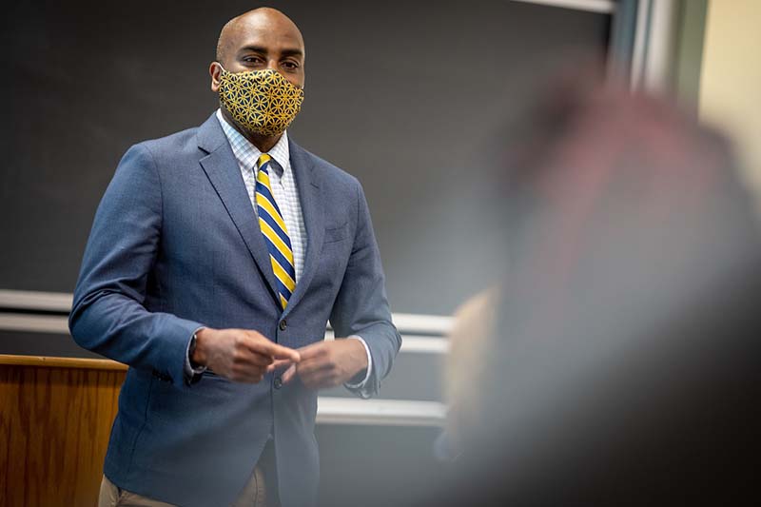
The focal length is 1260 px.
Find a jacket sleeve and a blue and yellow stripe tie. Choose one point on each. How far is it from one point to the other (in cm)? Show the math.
Jacket sleeve: at (127, 276), depth ~ 224.5 cm
Blue and yellow stripe tie: at (275, 231), depth ~ 236.3 cm
Gap in the image plane ~ 26.5 cm
Depth gap = 236.3 - 224.5 = 11.8 cm
Total distance = sqrt(gap in the image plane**2 + depth gap**2) = sqrt(26.5**2 + 11.8**2) = 29.0 cm
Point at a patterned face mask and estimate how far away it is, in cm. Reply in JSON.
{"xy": [260, 100], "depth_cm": 239.8}
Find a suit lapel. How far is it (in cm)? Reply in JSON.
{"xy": [234, 194], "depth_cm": 233.6}
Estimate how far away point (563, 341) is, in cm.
166.7
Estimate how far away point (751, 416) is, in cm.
167.8
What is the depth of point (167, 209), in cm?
228.7
